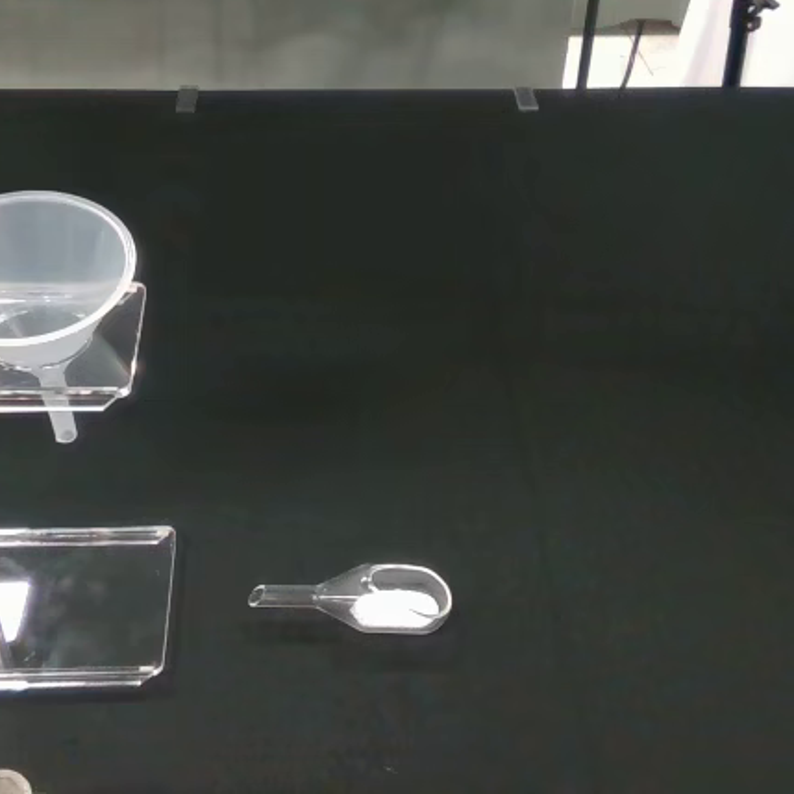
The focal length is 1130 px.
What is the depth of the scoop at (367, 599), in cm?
59.9
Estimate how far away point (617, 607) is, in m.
0.607
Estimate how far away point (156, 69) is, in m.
1.237
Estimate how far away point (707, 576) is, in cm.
62.5
